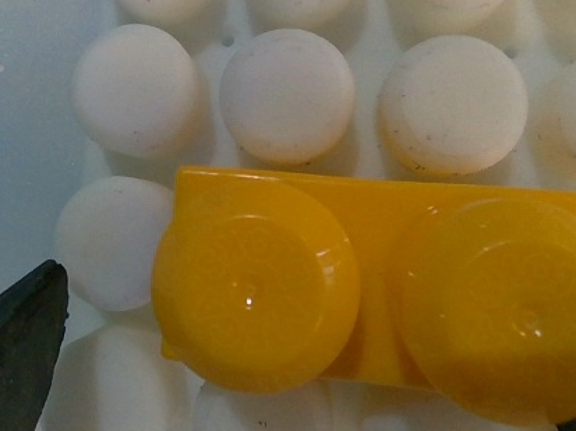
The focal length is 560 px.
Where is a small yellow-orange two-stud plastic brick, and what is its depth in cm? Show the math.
Location: (389, 296)
Opposite edges: (389, 385), (405, 183)
Size in pixels = sqrt((405 - 389)**2 + (385 - 183)**2) = 203 px
True size ~ 2.9 cm
Depth = focal length * true size / size in pixels = 560 * 2.9 / 203 = 8.0 cm
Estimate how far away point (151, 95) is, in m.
0.111
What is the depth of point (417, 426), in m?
0.090
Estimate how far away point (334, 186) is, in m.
0.083
